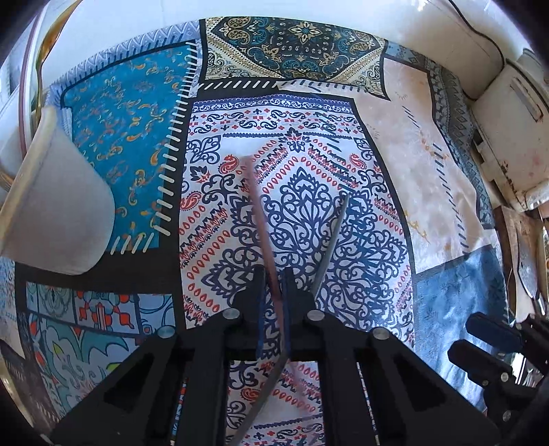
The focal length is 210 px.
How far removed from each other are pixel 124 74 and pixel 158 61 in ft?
0.169

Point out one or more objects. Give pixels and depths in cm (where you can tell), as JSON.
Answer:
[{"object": "white cup", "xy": [58, 213]}, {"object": "reddish chopstick", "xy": [258, 209], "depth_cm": 14.2}, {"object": "patterned mat", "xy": [394, 172], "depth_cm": 17.0}]

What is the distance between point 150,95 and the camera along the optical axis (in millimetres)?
169

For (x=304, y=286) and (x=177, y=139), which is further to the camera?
(x=177, y=139)

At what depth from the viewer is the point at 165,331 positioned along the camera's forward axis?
65 mm

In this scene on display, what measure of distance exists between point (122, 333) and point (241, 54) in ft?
0.986

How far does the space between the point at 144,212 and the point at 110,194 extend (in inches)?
1.38

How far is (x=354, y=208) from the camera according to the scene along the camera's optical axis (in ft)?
0.498

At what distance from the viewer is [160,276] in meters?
0.117

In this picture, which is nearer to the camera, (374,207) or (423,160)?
(374,207)

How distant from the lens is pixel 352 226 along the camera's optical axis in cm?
14.6

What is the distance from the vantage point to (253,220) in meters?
0.139

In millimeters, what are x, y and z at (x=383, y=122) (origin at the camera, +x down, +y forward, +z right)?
(-111, 195, 121)

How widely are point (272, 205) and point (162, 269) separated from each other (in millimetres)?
86

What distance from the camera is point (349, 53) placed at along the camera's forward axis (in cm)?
19.9

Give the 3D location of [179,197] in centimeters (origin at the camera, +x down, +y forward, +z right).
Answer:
(-1.7, 13.7, -6.7)

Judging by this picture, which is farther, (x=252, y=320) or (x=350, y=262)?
(x=350, y=262)

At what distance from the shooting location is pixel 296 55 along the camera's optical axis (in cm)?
20.3
